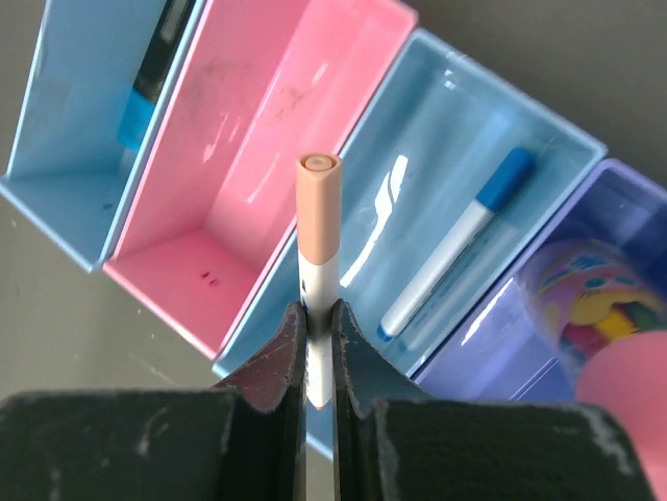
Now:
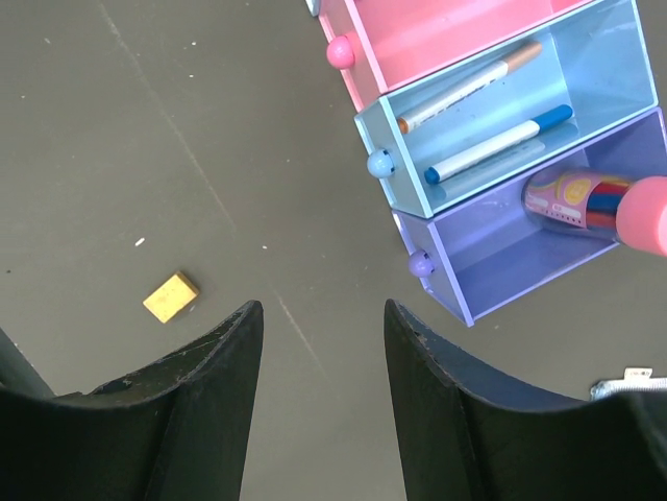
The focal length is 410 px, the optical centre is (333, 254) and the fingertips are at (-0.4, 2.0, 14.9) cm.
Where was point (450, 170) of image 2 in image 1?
[401, 319]
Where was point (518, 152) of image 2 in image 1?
[481, 251]
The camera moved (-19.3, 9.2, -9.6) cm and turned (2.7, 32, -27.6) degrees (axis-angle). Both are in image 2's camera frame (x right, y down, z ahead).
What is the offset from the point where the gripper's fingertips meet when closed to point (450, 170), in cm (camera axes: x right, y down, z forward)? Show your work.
In image 1: (401, 319)
Lens distortion: small
With the camera's turn undone = (401, 319) rotated by (-2.7, -32, 27.6) degrees = (123, 313)
Parallax in x = 123 − 450 = -327 px
Pixels from centre = 123 − 333 = -210 px
Depth = (focal length × move right − pixels from centre × move ahead) / parallax = (410 × (-19.3) − (-210) × (-9.6)) / (-327) = (-7913 − 2016) / (-327) = -9929 / (-327) = 30.4 cm
Right of the camera = (x − centre x) × depth / focal length = (450 − 333) × 30.4 / 410 = 8.7 cm
Down from the camera = (y − centre y) × depth / focal length = (170 − 254) × 30.4 / 410 = -6.2 cm
Offset = (right, down, depth) − fingertips = (8.7, -6.2, 30.4) − (-0.4, 2.0, 14.9) = (9.1, -8.2, 15.5) cm
Between the fingers? no
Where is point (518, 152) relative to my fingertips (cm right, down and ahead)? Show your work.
In image 1: (481, 251)
Lens distortion: small
With the camera's turn undone = (481, 251) rotated by (-2.7, -32, 27.6) degrees = (234, 282)
Parallax in x = 234 − 518 = -284 px
Pixels from centre = 234 − 333 = -99 px
Depth = (focal length × move right − pixels from centre × move ahead) / parallax = (410 × (-19.3) − (-99) × (-9.6)) / (-284) = (-7913 − 950.4) / (-284) = -8863.4 / (-284) = 31.2 cm
Right of the camera = (x − centre x) × depth / focal length = (518 − 333) × 31.2 / 410 = 14.1 cm
Down from the camera = (y − centre y) × depth / focal length = (152 − 254) × 31.2 / 410 = -7.8 cm
Offset = (right, down, depth) − fingertips = (14.1, -7.8, 31.2) − (-0.4, 2.0, 14.9) = (14.5, -9.8, 16.3) cm
Between the fingers? no
